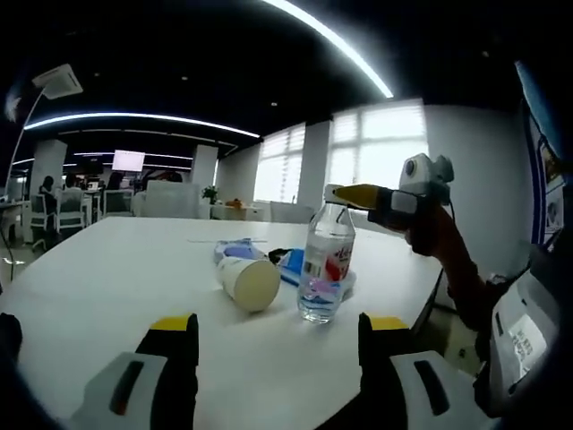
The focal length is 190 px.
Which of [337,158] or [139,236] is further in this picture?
[337,158]

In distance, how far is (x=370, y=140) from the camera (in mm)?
2405

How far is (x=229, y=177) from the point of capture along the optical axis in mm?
5904

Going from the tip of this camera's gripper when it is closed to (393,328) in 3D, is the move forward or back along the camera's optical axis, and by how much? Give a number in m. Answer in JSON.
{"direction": "back", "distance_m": 0.046}

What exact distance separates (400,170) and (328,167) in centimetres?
127.4

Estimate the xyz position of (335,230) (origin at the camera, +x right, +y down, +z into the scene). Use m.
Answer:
(0.059, 0.004, 0.214)

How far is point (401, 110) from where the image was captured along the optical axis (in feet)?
6.318

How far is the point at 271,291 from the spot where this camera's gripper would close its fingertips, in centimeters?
13.8

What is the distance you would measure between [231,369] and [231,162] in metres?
6.455

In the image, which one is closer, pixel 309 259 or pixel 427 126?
pixel 309 259

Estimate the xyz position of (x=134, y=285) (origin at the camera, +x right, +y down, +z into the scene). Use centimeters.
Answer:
(-25.1, 9.8, 23.5)

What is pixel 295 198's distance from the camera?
11.944 feet

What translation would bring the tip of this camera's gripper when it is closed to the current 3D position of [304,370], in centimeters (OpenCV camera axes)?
(2.3, 8.9, 2.1)

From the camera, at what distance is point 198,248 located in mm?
515

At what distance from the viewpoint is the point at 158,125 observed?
372.7 cm

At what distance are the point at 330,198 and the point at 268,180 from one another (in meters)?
4.338

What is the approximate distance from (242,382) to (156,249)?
0.449 metres

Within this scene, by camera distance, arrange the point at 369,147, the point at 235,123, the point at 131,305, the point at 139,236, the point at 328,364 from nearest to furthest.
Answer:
the point at 328,364 → the point at 131,305 → the point at 139,236 → the point at 369,147 → the point at 235,123

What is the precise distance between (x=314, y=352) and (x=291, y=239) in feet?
2.156

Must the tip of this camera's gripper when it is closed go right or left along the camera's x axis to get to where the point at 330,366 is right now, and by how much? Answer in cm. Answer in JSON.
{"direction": "right", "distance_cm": 5.0}

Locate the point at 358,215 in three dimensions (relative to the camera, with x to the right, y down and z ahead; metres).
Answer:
(1.044, -0.163, 2.513)

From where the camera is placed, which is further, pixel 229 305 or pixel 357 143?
pixel 357 143

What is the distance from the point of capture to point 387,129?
7.092ft

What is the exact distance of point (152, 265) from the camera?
13.01 inches

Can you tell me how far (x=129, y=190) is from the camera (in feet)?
6.126

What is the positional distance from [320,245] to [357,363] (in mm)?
144

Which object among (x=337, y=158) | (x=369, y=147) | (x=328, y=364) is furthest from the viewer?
(x=337, y=158)
